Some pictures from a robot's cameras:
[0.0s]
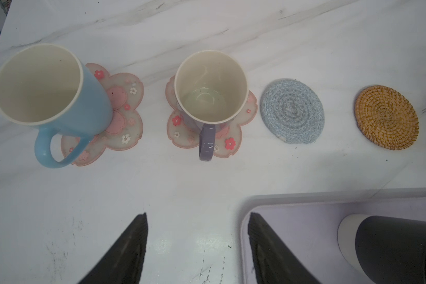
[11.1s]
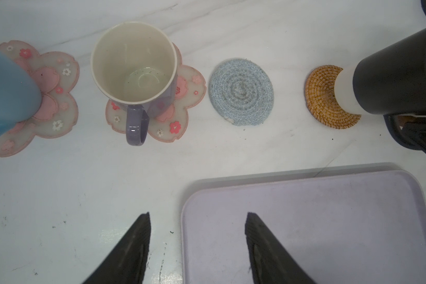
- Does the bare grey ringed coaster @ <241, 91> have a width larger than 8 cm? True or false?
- true
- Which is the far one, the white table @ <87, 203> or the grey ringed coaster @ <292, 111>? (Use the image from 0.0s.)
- Between the grey ringed coaster @ <292, 111> and the white table @ <87, 203>, the one that lies farther from the camera is the grey ringed coaster.
